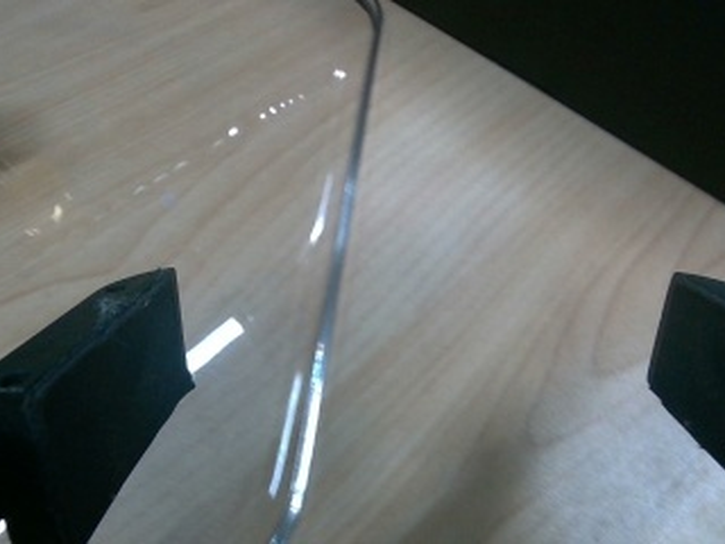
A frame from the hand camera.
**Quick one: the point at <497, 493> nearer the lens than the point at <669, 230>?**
Yes

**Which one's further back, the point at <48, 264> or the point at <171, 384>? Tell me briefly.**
The point at <48, 264>, by depth.

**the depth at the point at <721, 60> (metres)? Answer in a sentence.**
The camera is 0.132 m from the point at <721, 60>.

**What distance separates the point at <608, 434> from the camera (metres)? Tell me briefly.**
0.124 m.

